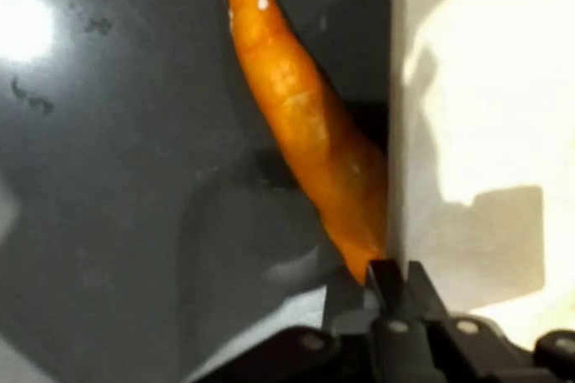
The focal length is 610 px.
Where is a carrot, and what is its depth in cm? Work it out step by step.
Pixel: (335, 161)
Opposite edges: (272, 134), (338, 97)
Apparent span = √((338 − 272)² + (134 − 97)²) = 76 px
True span ≈ 2.4 cm
Depth = focal length × true span ÷ apparent span = 610 × 2.4 ÷ 76 = 19.3 cm
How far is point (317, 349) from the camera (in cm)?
11.7
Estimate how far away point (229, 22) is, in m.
0.20
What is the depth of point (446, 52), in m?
0.18
